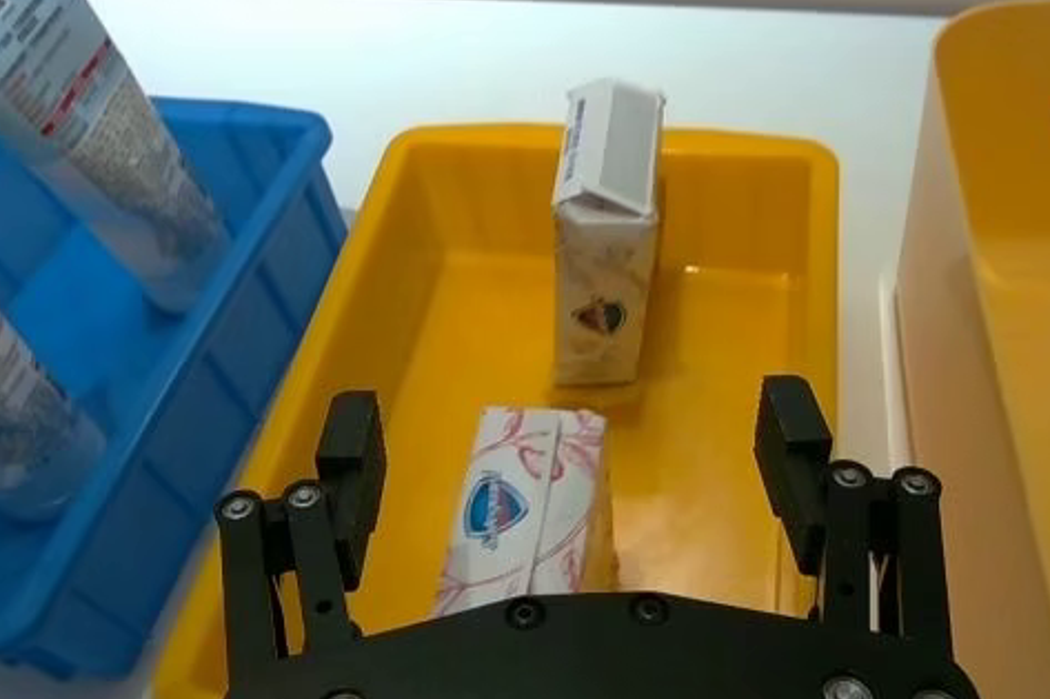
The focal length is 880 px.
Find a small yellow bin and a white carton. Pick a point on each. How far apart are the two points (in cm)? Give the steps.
Small yellow bin: at (431, 320), depth: about 39.3 cm
White carton: at (604, 194), depth: about 27.6 cm
Difference in the image plane: about 7.9 cm
Depth difference = 39.3 - 27.6 = 11.7 cm
Distance = sqrt(difference in the image plane^2 + depth difference^2) = sqrt(7.9^2 + 11.7^2) = 14.1 cm
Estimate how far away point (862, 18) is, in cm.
49.8
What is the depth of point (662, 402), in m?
0.351
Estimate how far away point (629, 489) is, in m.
0.329
